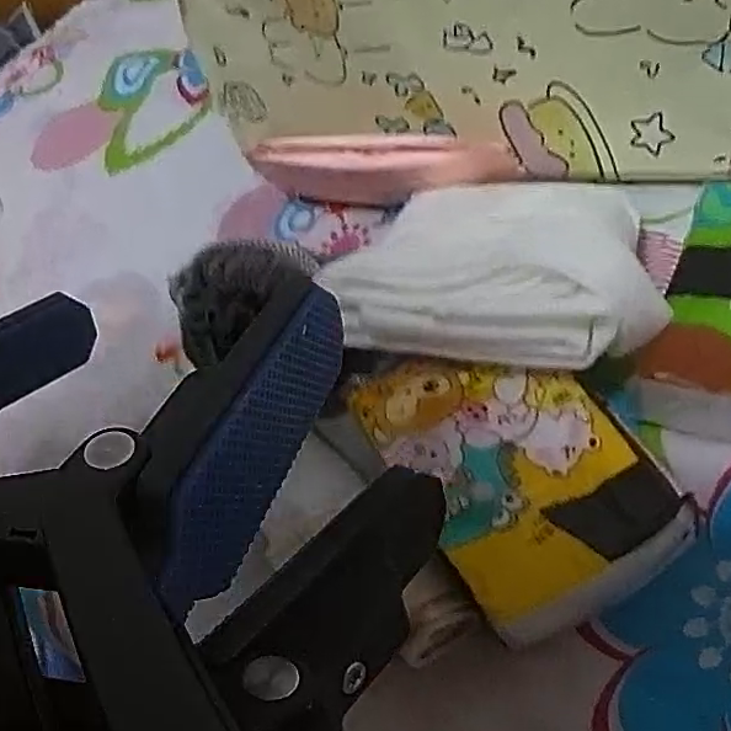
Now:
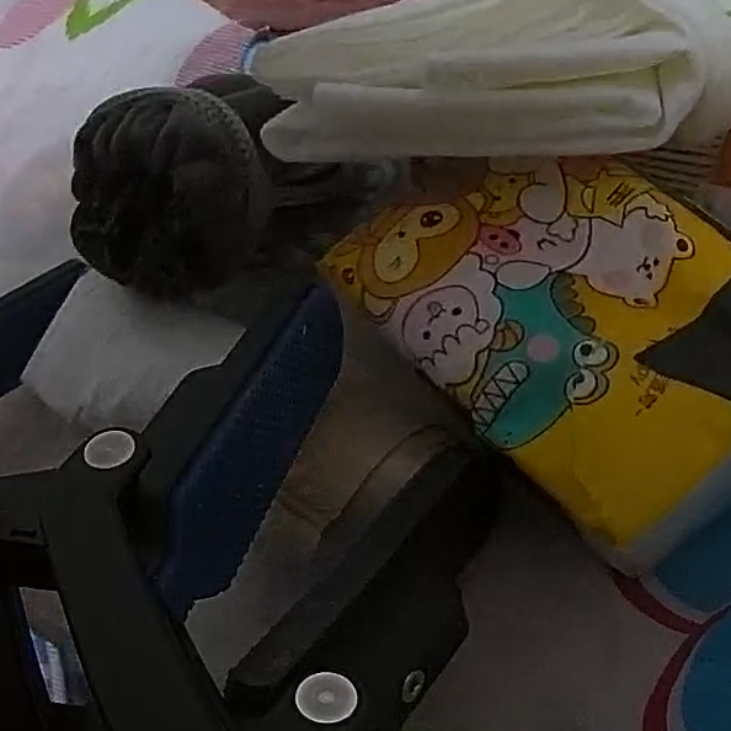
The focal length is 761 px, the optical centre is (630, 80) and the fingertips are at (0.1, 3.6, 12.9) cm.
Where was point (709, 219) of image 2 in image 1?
[616, 422]
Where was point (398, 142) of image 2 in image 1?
[413, 344]
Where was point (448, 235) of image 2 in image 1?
[439, 399]
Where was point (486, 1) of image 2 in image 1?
[477, 270]
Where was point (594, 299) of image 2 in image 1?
[525, 465]
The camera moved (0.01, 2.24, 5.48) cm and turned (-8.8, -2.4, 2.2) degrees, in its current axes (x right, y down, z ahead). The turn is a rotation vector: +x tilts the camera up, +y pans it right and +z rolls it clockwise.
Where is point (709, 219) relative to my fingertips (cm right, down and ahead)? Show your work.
Same point in image 1: (616, 422)
Lens distortion: too large to triangulate
Depth ≈ 11.6 cm
Right of the camera = (x - centre x) × depth / focal length = (709 - 630) × 11.6 / 761 = 1.2 cm
Down from the camera = (y - centre y) × depth / focal length = (219 - 80) × 11.6 / 761 = 2.1 cm
Offset = (right, down, depth) - fingertips = (1.2, 2.1, 11.6) - (0.1, 3.6, 12.9) = (1.1, -1.5, -1.3) cm
Between the fingers? maybe
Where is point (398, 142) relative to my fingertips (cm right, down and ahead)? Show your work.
Same point in image 1: (413, 344)
Lens distortion: large, but it mostly cancels out here
Corrected for the turn = (413, 344) rotated by (8.8, 2.4, -2.2) degrees = (463, 224)
Parallax in y = 224 - 142 = 82 px
Pixels from centre = 224 - 80 = 144 px
Depth = (focal length × move down - pixels from centre × move ahead) / parallax = (761 × 2.24 - 144 × 5.48) / 82 = (1704.64 - 789.12) / 82 = 915.52 / 82 = 11.2 cm
Right of the camera = (x - centre x) × depth / focal length = (398 - 630) × 11.2 / 761 = -3.4 cm
Down from the camera = (y - centre y) × depth / focal length = (142 - 80) × 11.2 / 761 = 0.9 cm
Offset = (right, down, depth) - fingertips = (-3.4, 0.9, 11.2) - (0.1, 3.6, 12.9) = (-3.5, -2.7, -1.7) cm
Between the fingers? no
